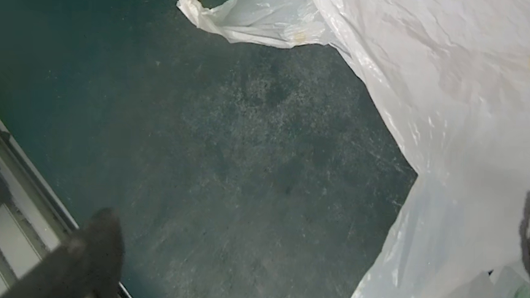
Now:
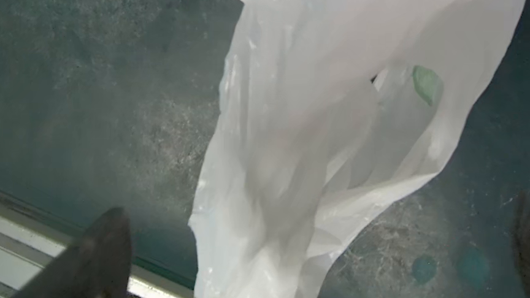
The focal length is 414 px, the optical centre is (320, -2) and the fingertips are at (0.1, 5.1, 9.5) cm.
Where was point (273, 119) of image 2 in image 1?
[428, 273]
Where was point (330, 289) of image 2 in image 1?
out of view
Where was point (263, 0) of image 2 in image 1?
[436, 176]
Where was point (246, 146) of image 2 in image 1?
[399, 289]
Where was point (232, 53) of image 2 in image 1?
[406, 207]
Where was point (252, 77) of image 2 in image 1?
[417, 232]
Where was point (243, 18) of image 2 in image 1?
[418, 184]
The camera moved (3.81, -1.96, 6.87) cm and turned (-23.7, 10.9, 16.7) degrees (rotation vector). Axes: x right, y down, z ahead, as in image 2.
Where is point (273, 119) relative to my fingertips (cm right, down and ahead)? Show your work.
Match in image 1: (428, 273)
Lens distortion: small
Corrected for the turn = (428, 273) rotated by (23.7, -10.9, -16.7) degrees = (376, 43)
Parallax in x = 376 − 273 = 103 px
Pixels from centre = 376 − 320 = 56 px
Depth = (focal length × move right − pixels from centre × move ahead) ÷ parallax = (414 × 3.81 − 56 × 6.87) ÷ 103 = (1577.34 − 384.72) ÷ 103 = 1192.62 ÷ 103 = 11.6 cm
Right of the camera ≈ -1.3 cm
Down from the camera ≈ 3.2 cm
Offset = (right, down, depth) − fingertips = (-1.3, 3.2, 11.6) − (0.1, 5.1, 9.5) = (-1.4, -1.9, 2.1) cm
If I closed now, would that point be between the fingertips? no
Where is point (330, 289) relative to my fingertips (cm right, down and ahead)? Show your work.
Match in image 1: out of view, so can't triangulate
Depth by eye ≈ 25.5 cm
Right of the camera ≈ 0.6 cm
Down from the camera ≈ 16.8 cm
Offset = (right, down, depth) − fingertips = (0.6, 16.8, 25.5) − (0.1, 5.1, 9.5) = (0.5, 11.7, 16.0) cm
If I closed now, would that point be between the fingertips? no
